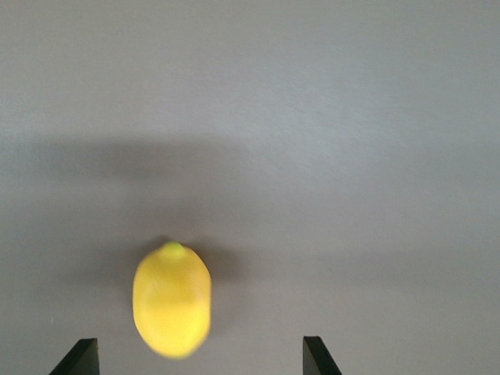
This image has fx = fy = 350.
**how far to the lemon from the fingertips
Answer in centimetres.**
8.8cm

